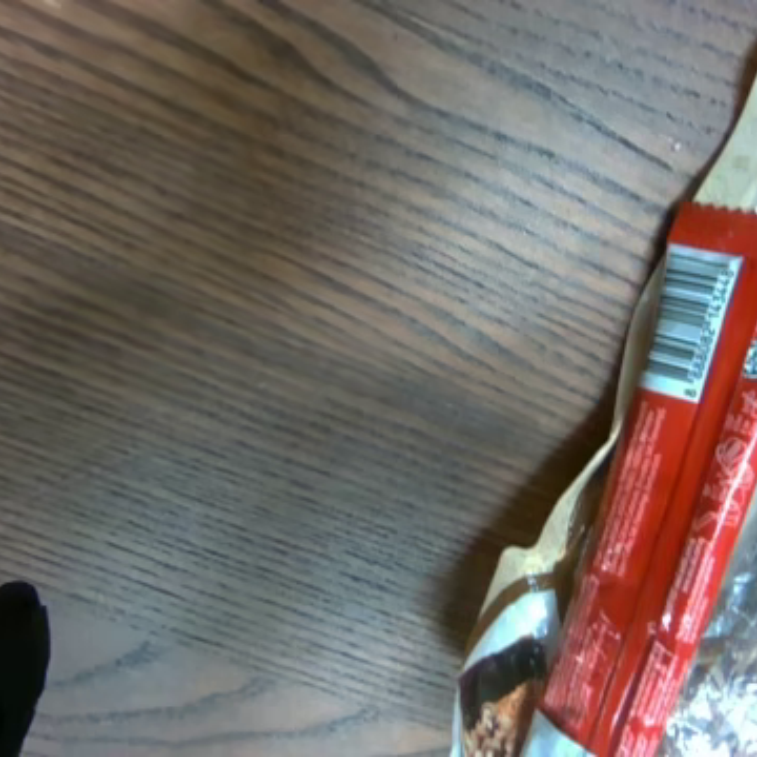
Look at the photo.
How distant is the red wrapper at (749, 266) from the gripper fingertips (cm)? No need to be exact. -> 11
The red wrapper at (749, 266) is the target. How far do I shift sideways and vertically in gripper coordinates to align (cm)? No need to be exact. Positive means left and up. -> -7, 3
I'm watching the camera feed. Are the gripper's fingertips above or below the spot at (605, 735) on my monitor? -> Above
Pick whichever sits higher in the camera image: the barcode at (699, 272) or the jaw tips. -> The barcode at (699, 272)
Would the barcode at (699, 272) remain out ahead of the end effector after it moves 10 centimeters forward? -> No
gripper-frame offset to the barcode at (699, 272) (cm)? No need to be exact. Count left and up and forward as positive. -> -7, 3, 7
